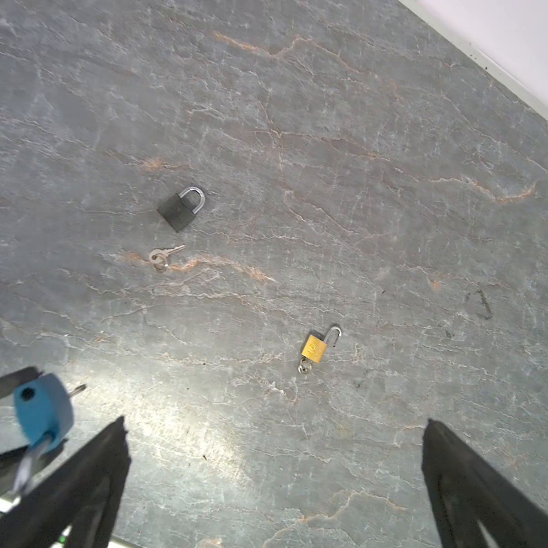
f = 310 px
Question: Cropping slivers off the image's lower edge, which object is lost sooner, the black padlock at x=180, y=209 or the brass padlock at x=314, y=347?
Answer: The brass padlock

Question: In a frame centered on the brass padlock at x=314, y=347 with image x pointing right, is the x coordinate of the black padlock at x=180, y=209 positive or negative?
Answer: Negative

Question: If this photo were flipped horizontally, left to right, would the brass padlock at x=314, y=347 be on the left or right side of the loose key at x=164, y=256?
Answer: Left

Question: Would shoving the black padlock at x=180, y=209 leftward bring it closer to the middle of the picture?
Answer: No

